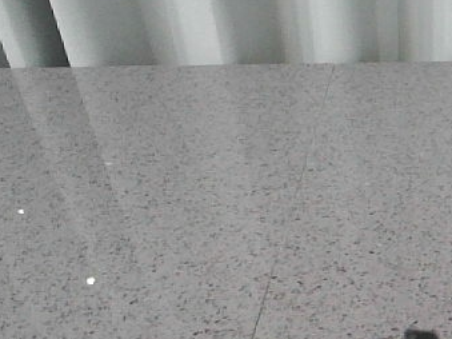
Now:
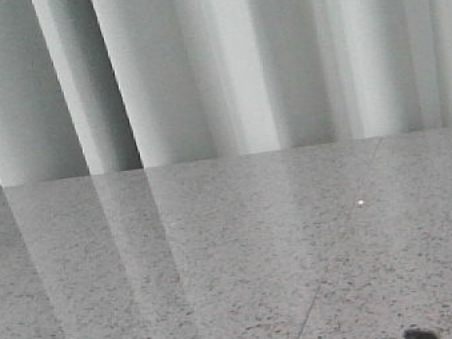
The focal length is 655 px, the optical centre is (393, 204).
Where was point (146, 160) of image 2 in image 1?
[72, 58]
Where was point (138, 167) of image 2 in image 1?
[64, 65]
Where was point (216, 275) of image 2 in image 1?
[160, 250]
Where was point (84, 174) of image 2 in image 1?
[3, 65]
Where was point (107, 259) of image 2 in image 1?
[38, 206]
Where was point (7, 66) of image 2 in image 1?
out of view
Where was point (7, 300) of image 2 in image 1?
out of view
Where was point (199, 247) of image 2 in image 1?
[139, 205]
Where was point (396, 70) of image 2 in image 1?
out of view
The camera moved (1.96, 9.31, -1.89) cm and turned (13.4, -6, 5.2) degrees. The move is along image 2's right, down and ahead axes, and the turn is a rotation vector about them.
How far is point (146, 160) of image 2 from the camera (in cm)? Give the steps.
Match in image 1: (72, 58)
Lens distortion: small
Corrected for the turn = (72, 58) rotated by (-13.4, 6, -5.2) degrees = (154, 241)
Disparity in y = 241 - 160 = 81 px
Pixels from centre = 241 - 204 = 37 px
Depth = (focal length · move down - pixels from centre · move ahead) / disparity = (655 · 9.31 - 37 · (-1.89)) / 81 = (6098.05 - (-69.93)) / 81 = 6167.98 / 81 = 76.1 cm
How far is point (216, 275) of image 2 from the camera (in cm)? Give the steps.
Match in image 1: (160, 250)
Lens distortion: small
Corrected for the turn = (160, 250) rotated by (-13.4, 6, -5.2) degrees = (238, 424)
Disparity in y = 424 - 275 = 149 px
Pixels from centre = 424 - 204 = 220 px
Depth = (focal length · move down - pixels from centre · move ahead) / disparity = (655 · 9.31 - 220 · (-1.89)) / 149 = (6098.05 - (-415.8)) / 149 = 6513.85 / 149 = 43.7 cm
